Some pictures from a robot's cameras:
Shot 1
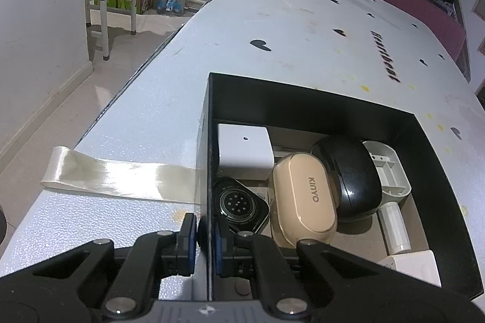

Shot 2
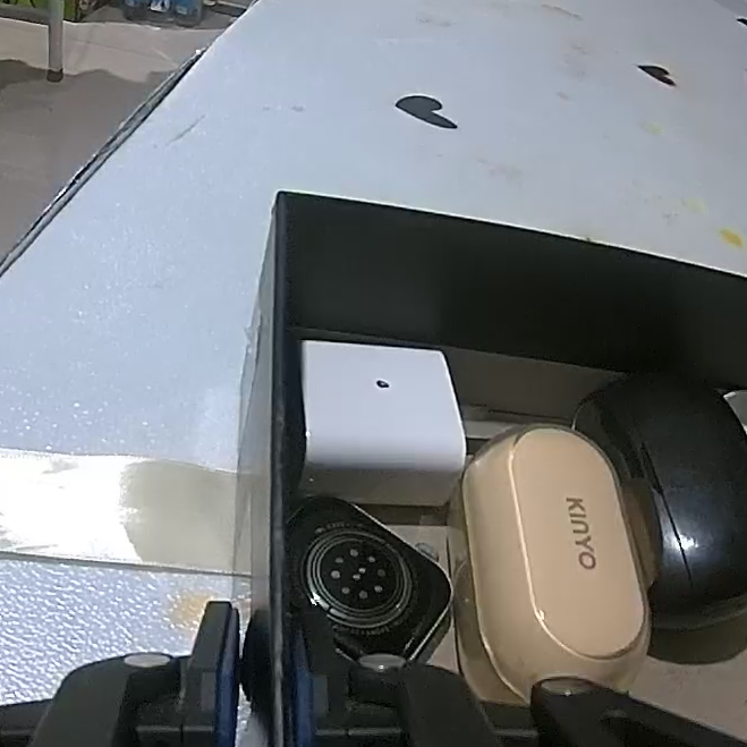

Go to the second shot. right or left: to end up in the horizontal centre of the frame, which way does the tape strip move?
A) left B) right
B)
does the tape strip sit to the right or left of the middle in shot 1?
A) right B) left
B)
